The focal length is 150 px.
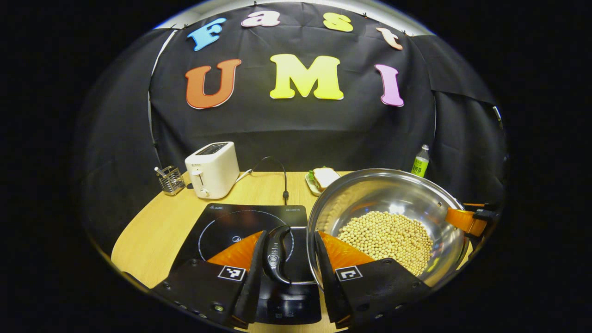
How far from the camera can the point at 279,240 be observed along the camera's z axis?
0.11 meters

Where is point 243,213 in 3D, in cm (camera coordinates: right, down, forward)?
(-12.2, 12.2, 31.9)

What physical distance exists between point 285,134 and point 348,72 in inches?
19.48

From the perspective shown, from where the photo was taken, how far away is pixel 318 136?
668mm

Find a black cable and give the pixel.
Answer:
[286,195]

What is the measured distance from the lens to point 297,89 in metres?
0.60

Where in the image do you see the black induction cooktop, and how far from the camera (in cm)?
(231, 221), 28.9 cm

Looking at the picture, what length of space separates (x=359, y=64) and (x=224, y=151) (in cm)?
79.2

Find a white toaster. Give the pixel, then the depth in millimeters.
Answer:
[212, 169], 384 millimeters

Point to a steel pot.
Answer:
[393, 194]

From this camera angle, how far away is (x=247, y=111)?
1.996 ft

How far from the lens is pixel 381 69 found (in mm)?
507

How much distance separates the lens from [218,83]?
0.53m

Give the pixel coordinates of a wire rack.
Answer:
[170, 179]

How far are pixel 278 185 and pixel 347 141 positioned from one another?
0.41 m

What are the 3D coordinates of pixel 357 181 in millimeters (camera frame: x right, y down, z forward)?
(91, 21, 201)

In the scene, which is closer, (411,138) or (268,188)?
(268,188)

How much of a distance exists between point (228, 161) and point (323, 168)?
0.35 metres

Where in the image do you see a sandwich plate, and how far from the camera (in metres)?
[324,177], 0.500 metres

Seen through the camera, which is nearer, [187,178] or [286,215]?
[286,215]

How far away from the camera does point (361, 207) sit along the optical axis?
21.3 cm

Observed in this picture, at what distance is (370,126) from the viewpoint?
640 mm

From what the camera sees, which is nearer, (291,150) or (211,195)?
(211,195)
